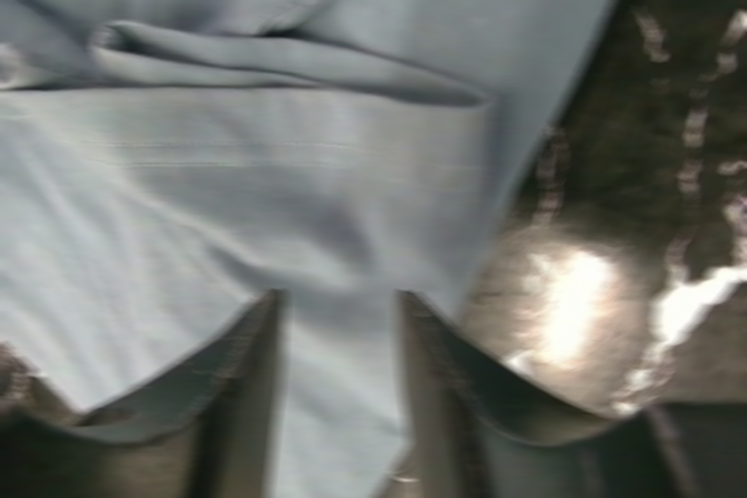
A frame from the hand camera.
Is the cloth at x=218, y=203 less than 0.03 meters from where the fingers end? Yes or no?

no

